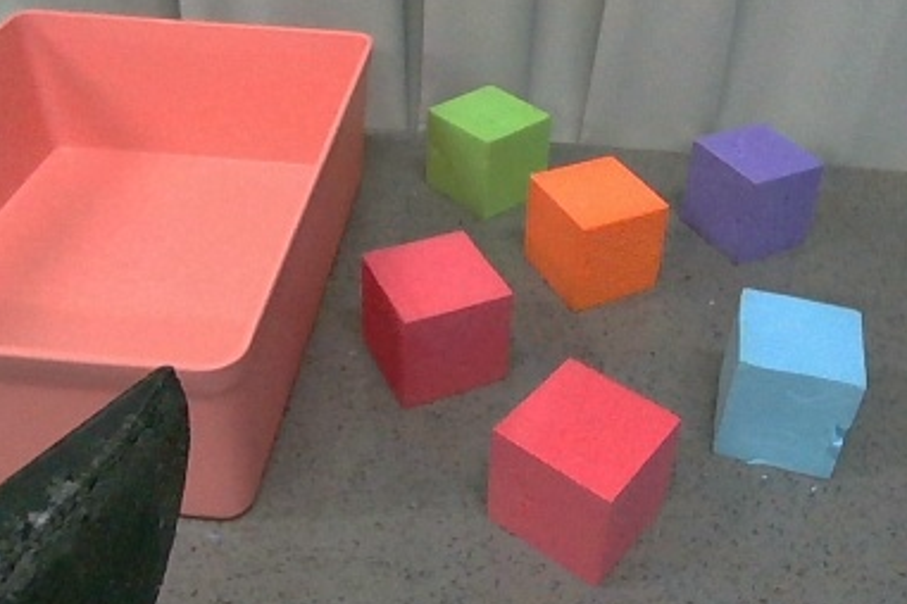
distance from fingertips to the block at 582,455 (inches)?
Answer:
approx. 11.9 inches
